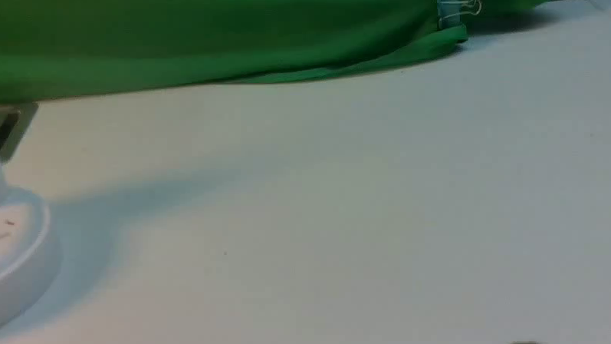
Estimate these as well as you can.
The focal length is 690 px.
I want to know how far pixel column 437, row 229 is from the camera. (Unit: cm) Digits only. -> 40.0
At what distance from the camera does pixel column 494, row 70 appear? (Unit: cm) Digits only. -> 59.5
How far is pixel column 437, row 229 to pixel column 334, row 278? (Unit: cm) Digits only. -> 7.2
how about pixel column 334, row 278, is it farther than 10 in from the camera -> yes
